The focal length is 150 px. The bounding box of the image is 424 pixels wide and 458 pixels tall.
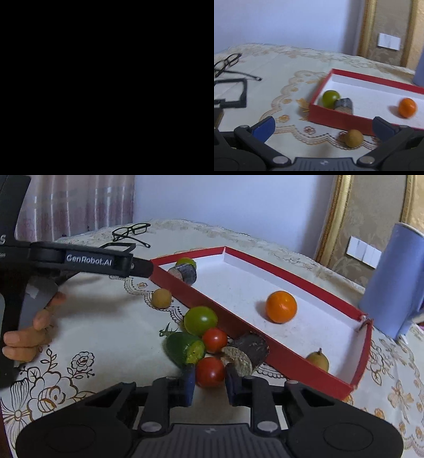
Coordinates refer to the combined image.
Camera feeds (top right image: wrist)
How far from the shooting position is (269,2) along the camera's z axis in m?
0.852

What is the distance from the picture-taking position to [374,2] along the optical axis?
2.552ft

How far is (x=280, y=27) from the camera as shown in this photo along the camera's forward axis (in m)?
0.930

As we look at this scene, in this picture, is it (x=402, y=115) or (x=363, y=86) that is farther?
(x=363, y=86)

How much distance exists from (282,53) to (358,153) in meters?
0.508

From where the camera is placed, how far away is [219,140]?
0.070 metres

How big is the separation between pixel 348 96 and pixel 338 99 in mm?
85

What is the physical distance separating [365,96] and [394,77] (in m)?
0.245

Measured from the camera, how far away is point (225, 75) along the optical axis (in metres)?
0.344

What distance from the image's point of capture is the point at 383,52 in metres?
0.927

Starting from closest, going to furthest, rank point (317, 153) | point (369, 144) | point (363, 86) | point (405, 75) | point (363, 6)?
point (317, 153) → point (369, 144) → point (363, 86) → point (405, 75) → point (363, 6)

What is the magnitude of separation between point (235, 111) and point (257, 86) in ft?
0.332

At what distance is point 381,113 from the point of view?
0.894ft

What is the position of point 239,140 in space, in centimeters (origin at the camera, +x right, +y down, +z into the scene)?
(-5.2, 3.6, 8.2)

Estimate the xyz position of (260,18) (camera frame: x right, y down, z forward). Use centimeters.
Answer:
(-41.0, -45.9, 89.3)

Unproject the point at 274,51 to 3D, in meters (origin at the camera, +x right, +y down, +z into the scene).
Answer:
(-0.191, -0.145, 0.609)

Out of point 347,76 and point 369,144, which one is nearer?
point 369,144

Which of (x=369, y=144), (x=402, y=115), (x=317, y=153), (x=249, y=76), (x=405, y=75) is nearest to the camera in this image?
(x=317, y=153)

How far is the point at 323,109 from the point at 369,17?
2.679 ft

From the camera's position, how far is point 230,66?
1.321 feet

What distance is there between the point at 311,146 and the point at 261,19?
968mm

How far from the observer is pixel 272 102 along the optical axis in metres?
0.269

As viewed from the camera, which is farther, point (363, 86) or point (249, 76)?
point (363, 86)
